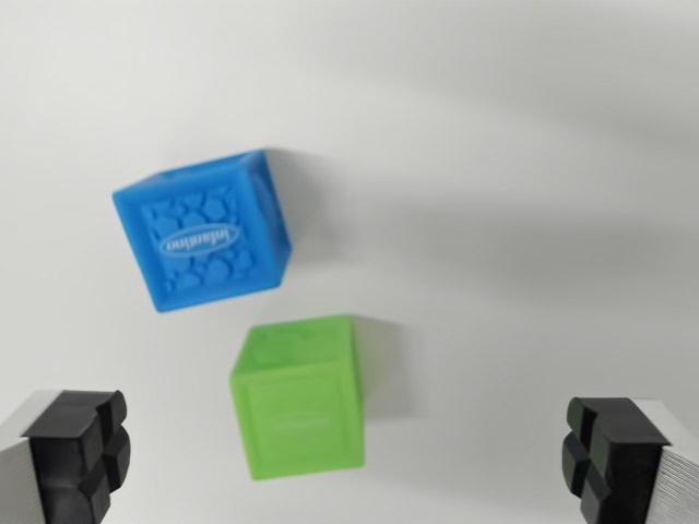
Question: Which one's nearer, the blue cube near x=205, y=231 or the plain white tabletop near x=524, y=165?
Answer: the blue cube

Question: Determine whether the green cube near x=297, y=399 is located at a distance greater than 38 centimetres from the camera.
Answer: no

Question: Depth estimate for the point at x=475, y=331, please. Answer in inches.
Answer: 11.6 inches

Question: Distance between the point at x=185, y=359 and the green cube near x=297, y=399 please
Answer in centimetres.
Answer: 8.4 centimetres

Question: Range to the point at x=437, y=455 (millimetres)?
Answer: 317 millimetres

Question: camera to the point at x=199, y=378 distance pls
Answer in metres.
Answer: 0.301 metres

